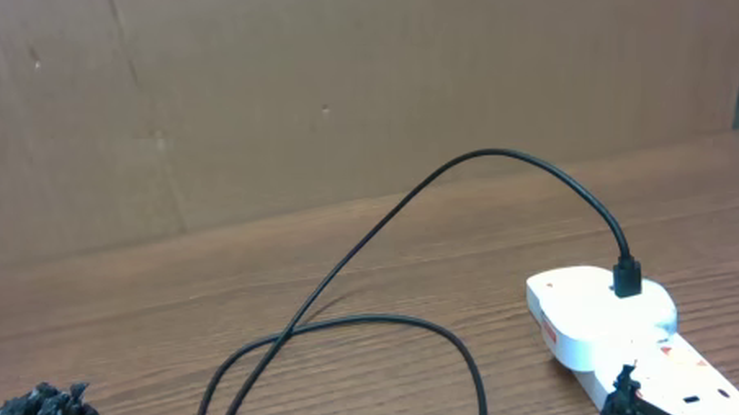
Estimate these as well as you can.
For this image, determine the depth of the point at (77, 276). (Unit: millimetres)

approximately 571 millimetres

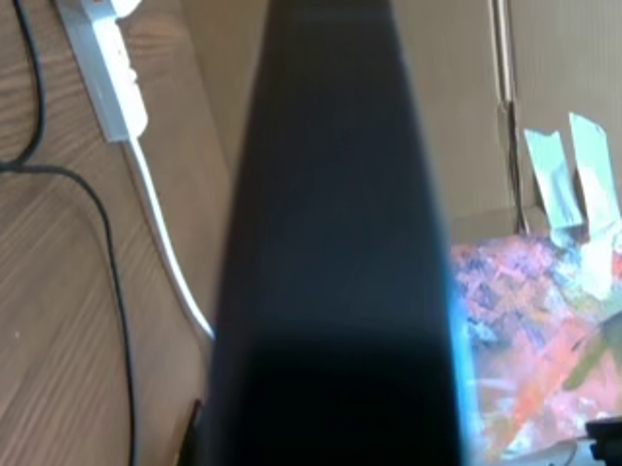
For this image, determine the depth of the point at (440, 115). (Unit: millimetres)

approximately 946 millimetres

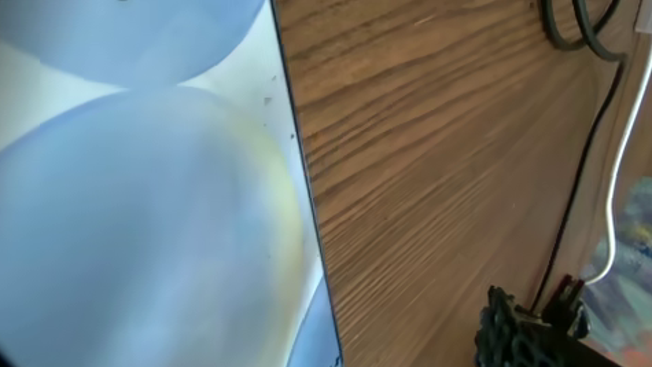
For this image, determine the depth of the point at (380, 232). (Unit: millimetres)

approximately 173 millimetres

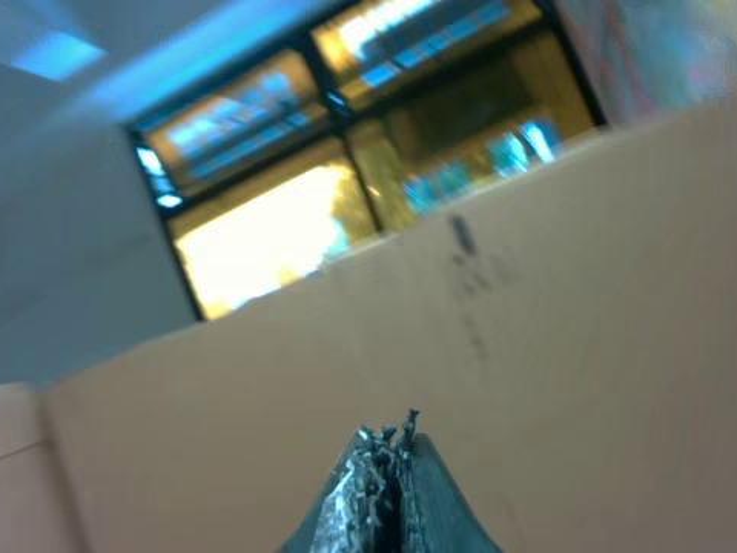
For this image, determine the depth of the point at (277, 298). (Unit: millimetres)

approximately 876 millimetres

